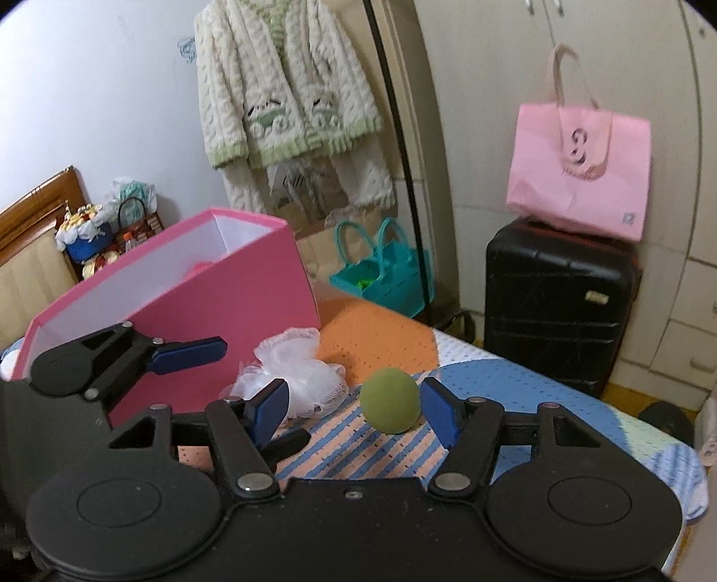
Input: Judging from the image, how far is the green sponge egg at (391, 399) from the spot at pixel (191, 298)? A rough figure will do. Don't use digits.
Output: Fifteen centimetres
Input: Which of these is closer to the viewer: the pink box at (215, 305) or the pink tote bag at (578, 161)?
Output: The pink box
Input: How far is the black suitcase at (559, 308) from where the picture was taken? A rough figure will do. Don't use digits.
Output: Sixty centimetres
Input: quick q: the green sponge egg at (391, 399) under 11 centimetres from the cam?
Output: No
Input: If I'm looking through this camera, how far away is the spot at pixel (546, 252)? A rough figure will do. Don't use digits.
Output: Fifty-nine centimetres
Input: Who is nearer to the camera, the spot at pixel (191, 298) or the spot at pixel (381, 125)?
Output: The spot at pixel (191, 298)
